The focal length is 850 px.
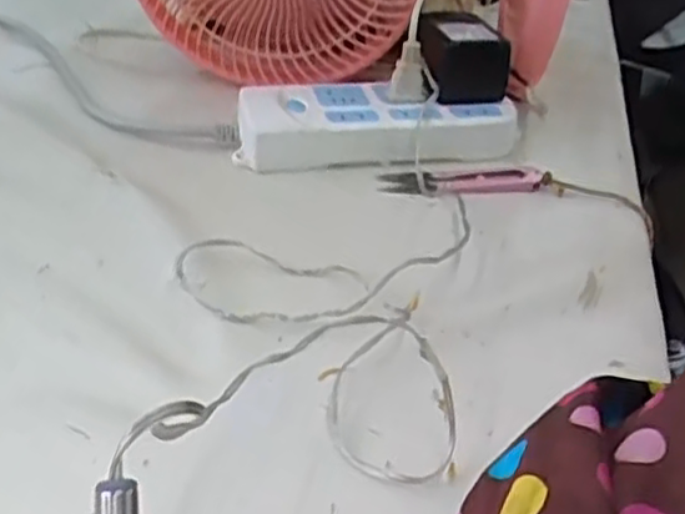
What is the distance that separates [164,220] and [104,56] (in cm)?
26.7

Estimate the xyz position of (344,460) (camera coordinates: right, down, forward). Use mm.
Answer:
(1, 82, 341)

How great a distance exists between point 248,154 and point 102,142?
98 mm

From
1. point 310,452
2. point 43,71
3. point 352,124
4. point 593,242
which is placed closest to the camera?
point 310,452

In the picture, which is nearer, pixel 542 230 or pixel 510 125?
pixel 542 230

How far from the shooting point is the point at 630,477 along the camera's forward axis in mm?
263

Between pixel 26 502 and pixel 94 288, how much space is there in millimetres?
131

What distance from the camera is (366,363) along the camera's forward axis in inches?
15.02

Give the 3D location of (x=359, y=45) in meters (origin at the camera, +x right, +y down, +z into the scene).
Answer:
(0.013, -0.155, 0.626)

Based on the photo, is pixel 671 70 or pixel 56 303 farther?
pixel 671 70

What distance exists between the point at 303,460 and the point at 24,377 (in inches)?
5.07

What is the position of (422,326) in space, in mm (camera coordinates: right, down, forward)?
(39, 34, 414)

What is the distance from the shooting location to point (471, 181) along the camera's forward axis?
1.750 feet

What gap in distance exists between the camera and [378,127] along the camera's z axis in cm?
54.4

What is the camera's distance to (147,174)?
1.713ft

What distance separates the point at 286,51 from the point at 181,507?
15.50 inches

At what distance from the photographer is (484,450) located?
1.153ft

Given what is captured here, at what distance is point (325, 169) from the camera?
54.0 cm

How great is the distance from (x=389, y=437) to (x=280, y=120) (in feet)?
0.828

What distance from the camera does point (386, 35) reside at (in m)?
0.623

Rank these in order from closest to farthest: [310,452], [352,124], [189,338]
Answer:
1. [310,452]
2. [189,338]
3. [352,124]

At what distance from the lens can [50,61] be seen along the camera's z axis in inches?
25.43

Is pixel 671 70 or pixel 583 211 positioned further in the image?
pixel 671 70
